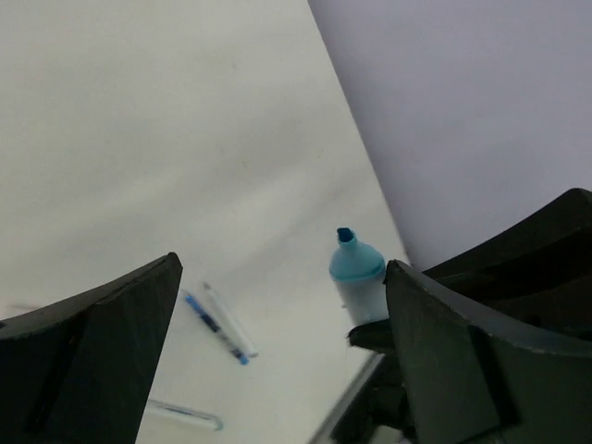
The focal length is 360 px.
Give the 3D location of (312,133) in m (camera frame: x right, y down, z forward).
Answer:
(0.027, -0.141, 0.563)

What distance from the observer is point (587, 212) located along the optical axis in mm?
151

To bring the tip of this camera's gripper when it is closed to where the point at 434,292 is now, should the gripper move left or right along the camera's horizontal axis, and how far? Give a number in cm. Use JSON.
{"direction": "right", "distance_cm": 4.7}

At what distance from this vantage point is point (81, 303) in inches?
3.65

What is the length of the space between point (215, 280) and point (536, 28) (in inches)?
20.60

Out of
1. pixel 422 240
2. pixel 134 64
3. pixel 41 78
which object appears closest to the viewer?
pixel 41 78

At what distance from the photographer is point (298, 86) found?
553 millimetres

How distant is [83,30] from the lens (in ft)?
1.16

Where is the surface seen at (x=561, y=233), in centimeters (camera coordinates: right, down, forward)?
(11.6, 0.4, 15.6)

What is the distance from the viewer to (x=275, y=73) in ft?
1.72

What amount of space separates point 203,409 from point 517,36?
24.21 inches

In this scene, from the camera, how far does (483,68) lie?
1.724 feet

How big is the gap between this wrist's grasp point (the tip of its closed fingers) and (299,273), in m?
0.37

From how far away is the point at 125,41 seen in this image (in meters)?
0.38

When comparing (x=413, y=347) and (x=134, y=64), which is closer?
(x=413, y=347)

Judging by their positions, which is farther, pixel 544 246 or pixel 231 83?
pixel 231 83

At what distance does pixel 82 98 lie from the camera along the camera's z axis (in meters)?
0.35

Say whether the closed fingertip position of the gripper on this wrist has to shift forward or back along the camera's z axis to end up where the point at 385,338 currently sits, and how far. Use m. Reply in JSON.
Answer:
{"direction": "forward", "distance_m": 0.023}

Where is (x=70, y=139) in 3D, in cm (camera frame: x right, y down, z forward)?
(-21.0, -8.0, 33.6)

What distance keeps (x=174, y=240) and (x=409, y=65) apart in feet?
1.52

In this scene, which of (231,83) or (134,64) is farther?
(231,83)

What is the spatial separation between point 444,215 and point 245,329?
43.5 centimetres

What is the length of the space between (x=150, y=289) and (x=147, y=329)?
1.3 centimetres

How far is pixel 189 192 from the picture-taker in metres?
0.41

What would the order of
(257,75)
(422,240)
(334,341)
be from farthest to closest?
1. (422,240)
2. (334,341)
3. (257,75)

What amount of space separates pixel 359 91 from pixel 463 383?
64.8cm

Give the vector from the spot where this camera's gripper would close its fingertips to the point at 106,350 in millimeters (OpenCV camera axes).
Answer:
(-44, 15, -55)
